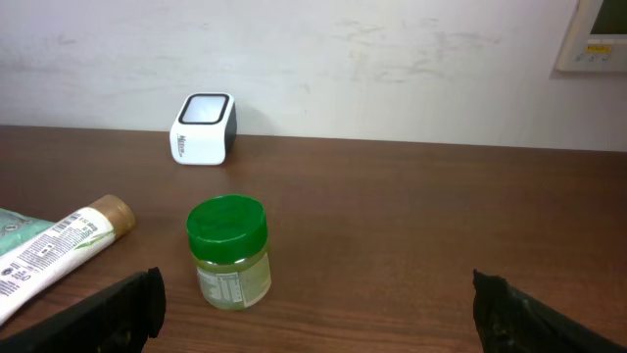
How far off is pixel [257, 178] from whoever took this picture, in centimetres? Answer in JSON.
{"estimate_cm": 49}
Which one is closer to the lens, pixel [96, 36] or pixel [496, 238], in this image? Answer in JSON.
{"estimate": "pixel [496, 238]"}
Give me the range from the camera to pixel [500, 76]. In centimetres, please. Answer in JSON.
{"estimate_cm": 54}
